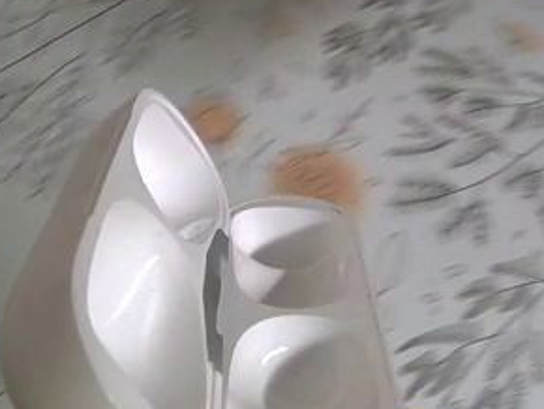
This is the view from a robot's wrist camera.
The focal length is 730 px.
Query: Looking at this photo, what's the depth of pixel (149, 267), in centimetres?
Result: That's 7.4 cm.
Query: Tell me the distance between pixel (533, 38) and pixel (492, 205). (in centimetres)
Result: Around 8.8 cm, point to point.
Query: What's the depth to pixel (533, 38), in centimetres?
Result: I'd say 28.6 cm.
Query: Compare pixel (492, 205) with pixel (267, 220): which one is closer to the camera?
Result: Pixel (267, 220) is closer to the camera.
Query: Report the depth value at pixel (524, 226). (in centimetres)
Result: Its depth is about 23.8 cm.
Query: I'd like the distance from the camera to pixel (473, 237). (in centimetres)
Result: Maybe 23.0 cm.
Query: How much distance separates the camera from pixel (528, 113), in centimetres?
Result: Around 26.4 cm.
